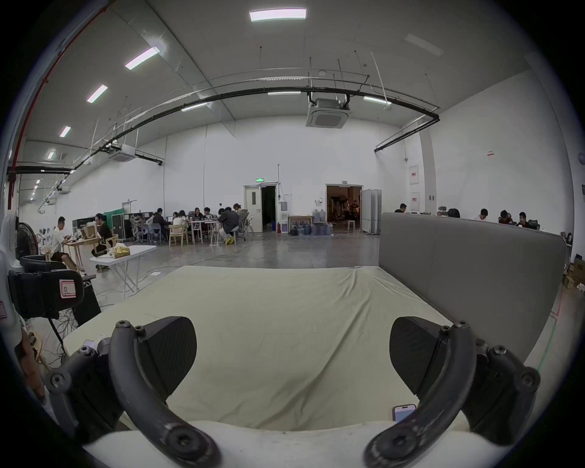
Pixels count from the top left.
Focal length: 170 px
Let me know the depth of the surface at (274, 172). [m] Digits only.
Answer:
6.742
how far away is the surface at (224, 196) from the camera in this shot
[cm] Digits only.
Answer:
662.4
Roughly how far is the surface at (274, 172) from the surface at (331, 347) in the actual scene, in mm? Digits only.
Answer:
6896
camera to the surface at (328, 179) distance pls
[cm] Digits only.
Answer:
693.4
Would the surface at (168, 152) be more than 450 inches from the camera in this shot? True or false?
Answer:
False.
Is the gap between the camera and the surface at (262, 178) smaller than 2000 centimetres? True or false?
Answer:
True.
